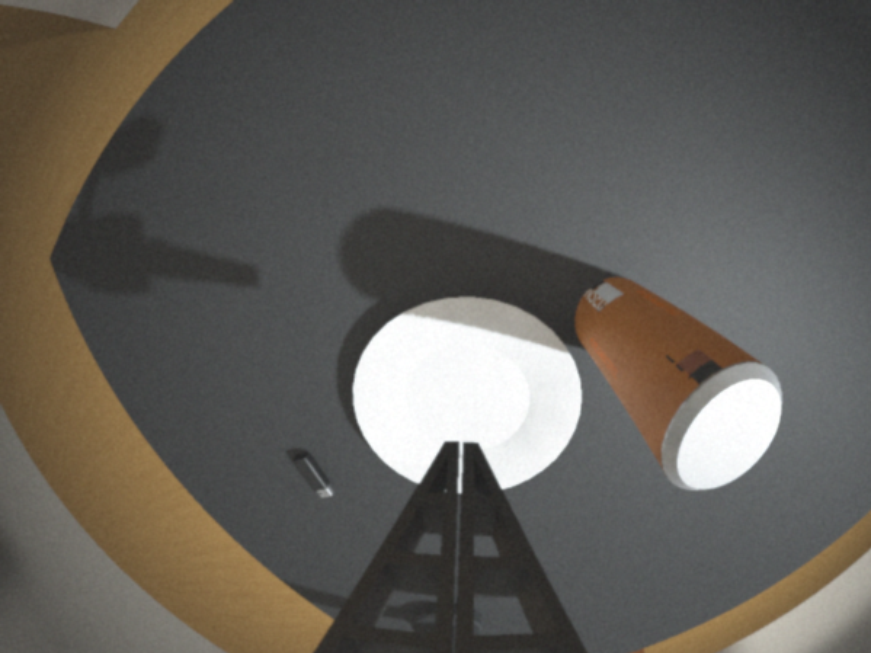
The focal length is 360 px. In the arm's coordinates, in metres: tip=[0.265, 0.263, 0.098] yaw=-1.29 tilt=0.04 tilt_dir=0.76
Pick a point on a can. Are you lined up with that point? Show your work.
Can: pixel (679, 383)
Spot straight below the gripper: (469, 329)
Gap right in the picture ≈ 0.069 m
Gap up in the picture ≈ 0.026 m (as if seen from straight overhead; perspective puts the point's pixel below the landing spot)
Picture right, in the arm's axes = (cos(yaw), sin(yaw)) = (cos(-1.29), sin(-1.29)) = (0.277, -0.961)
Picture up, in the arm's axes = (-sin(yaw), cos(yaw)) = (0.961, 0.277)
Move = gap right × picture right + gap up × picture up = 0.069 × (0.277, -0.961) + 0.026 × (0.961, 0.277) = (0.044, -0.059) m
Goal = tip + move = (0.265, 0.263) + (0.044, -0.059) = (0.309, 0.204) m
Length of the move = √(0.044² + (-0.059)²) = 0.074 m
Lined up (within 0.02 m)? 0.074 ≥ 0.02, so no
